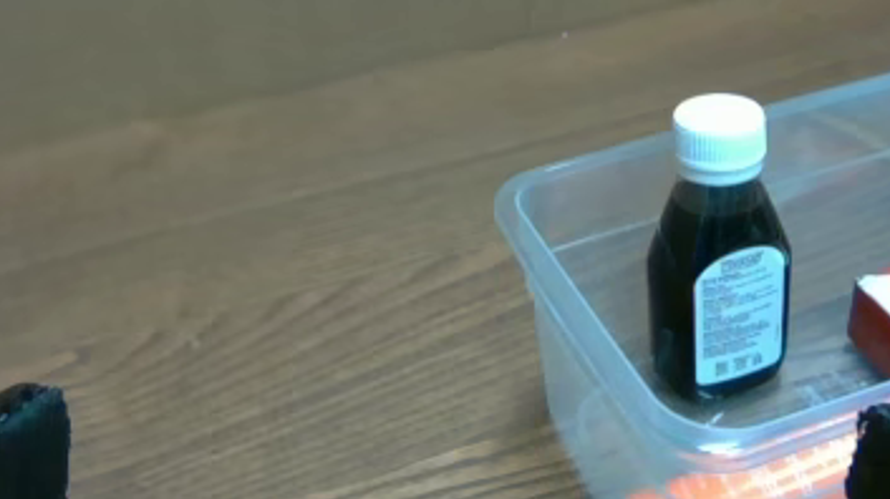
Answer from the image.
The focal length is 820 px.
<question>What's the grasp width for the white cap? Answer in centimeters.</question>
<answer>around 2.8 cm</answer>
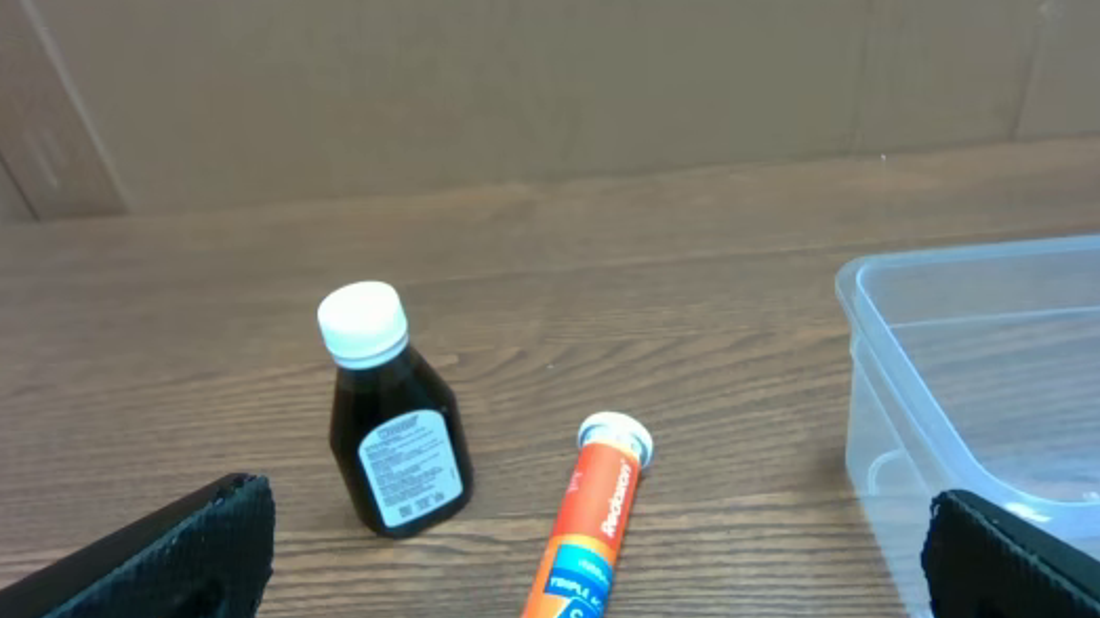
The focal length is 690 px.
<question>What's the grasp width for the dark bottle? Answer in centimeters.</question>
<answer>around 4.8 cm</answer>
